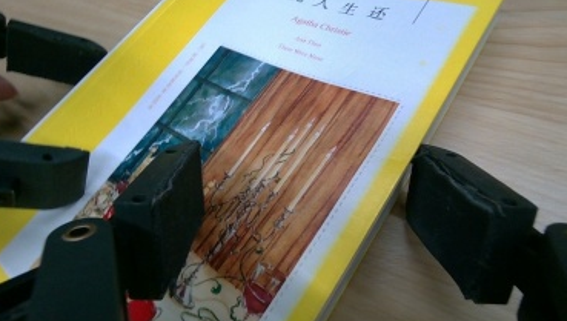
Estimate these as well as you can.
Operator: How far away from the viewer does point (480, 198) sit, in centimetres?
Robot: 6.7 centimetres or so.
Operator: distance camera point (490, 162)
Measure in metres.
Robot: Around 0.110 metres.
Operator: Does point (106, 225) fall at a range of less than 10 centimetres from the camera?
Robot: yes
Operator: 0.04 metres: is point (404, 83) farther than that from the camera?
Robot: yes
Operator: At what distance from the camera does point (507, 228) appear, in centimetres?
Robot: It's about 6.3 centimetres away.
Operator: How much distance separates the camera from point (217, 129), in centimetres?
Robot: Approximately 12.1 centimetres.
